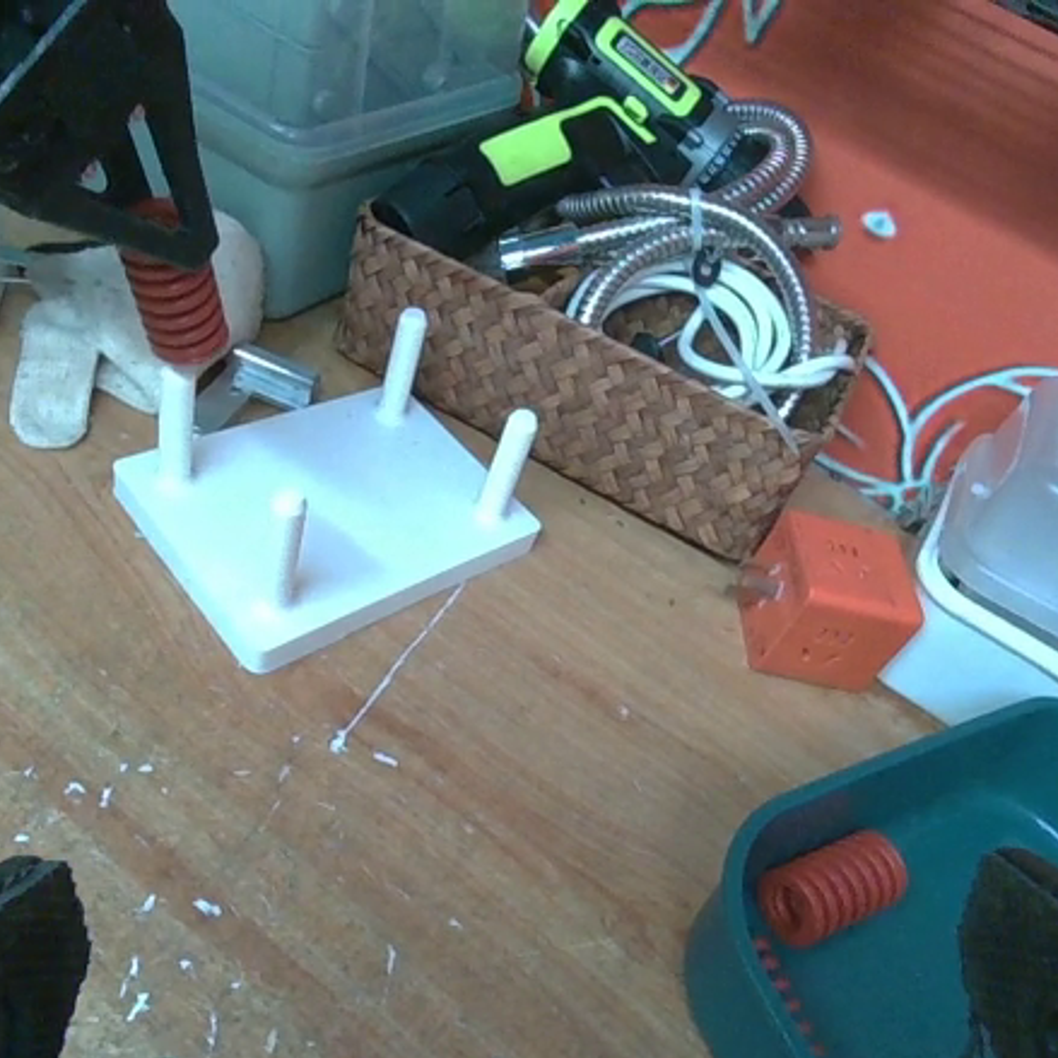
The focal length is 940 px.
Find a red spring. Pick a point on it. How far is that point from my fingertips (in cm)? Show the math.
Where the fingertips would meet: at (521, 896), depth: about 9.6 cm
Red spring: at (813, 897), depth: about 33.7 cm
Forward = object depth - fingertip depth = 33.7 - 9.6 = 24.1 cm
Right of the fingertips: about 10.8 cm
Down from the fingertips: about 8.4 cm
Straight-line distance = sqrt(forward^2 + right^2 + down^2) = sqrt(24.1^2 + 10.8^2 + 8.4^2) = 27.7 cm
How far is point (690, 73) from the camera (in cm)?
55.7
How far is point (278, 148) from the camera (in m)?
0.436
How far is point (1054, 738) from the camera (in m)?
0.405
